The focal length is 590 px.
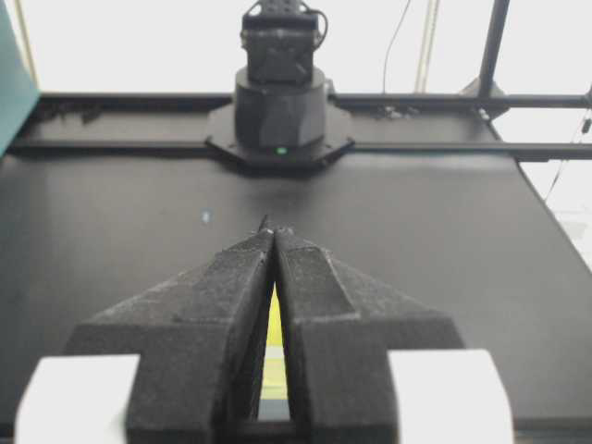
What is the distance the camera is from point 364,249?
59.3cm

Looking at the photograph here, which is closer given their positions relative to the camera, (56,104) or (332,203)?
(332,203)

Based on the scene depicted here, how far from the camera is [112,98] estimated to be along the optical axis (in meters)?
0.936

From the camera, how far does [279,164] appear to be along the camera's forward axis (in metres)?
0.729

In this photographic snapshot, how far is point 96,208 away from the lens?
660 mm

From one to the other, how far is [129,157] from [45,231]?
191 millimetres

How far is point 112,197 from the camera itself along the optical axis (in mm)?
682

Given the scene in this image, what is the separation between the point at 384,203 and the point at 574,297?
0.225m

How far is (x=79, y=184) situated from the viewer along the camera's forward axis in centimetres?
71.0

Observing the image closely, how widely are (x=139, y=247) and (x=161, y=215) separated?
65 millimetres

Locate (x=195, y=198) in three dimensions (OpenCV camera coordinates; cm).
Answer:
(-10.4, -2.3, 68.3)

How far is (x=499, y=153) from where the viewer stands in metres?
0.795

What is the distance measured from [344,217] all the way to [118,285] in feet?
0.822

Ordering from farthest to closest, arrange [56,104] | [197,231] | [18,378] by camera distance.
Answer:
[56,104] → [197,231] → [18,378]

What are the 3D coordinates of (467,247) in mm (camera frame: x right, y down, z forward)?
(186, 30, 599)

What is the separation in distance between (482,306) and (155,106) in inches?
24.43

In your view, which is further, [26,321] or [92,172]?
[92,172]

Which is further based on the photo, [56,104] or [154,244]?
[56,104]

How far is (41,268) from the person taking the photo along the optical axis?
0.561 m

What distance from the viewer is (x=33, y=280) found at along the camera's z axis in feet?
1.786

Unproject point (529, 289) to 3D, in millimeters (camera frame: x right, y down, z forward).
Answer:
(225, 65, 542)

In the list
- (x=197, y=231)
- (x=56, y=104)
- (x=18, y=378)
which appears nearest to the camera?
(x=18, y=378)

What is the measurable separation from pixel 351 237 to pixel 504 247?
6.16 inches
